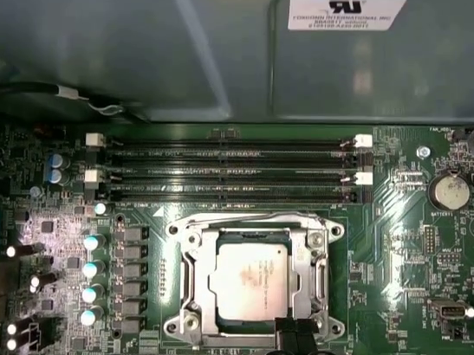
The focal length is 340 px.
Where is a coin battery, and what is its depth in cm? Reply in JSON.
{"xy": [448, 190], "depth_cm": 19.5}
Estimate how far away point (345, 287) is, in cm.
19.7
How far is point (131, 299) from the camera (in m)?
0.194
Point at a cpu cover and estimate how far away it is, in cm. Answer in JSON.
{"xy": [192, 269], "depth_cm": 19.3}
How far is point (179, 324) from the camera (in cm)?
19.4
